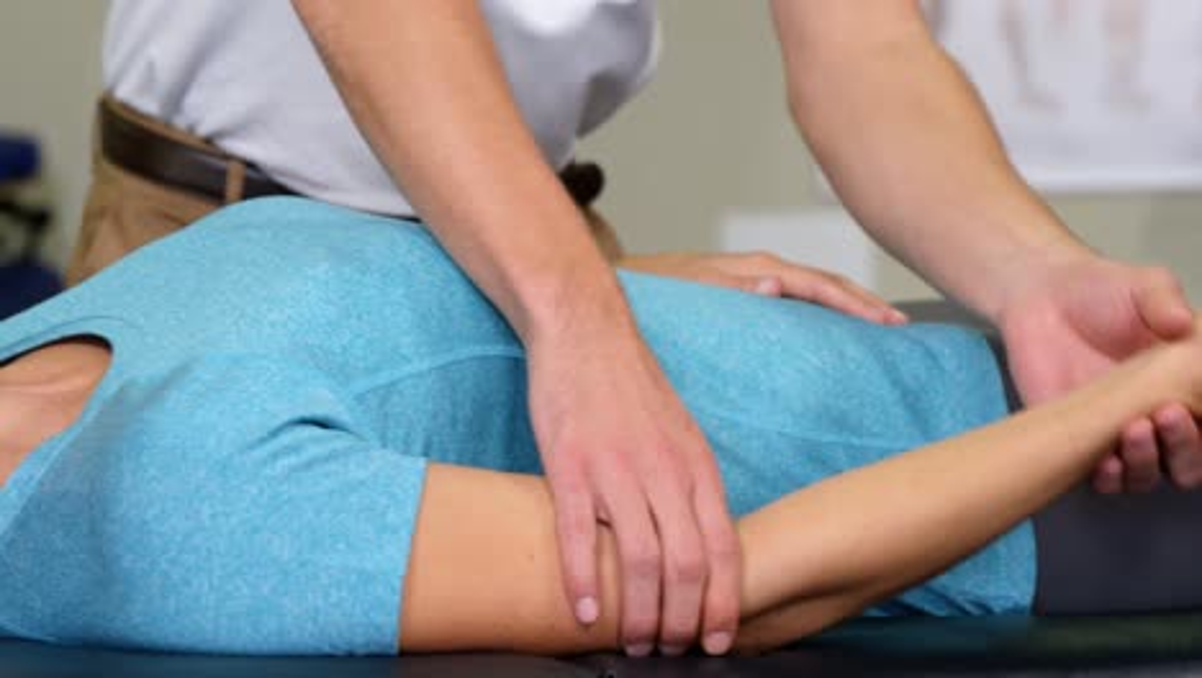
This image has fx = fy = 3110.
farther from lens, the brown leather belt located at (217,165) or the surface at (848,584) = brown leather belt located at (217,165)
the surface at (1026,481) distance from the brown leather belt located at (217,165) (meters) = 0.74
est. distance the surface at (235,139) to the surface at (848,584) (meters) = 0.72
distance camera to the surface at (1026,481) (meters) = 1.64
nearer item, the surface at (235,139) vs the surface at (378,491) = surface at (378,491)
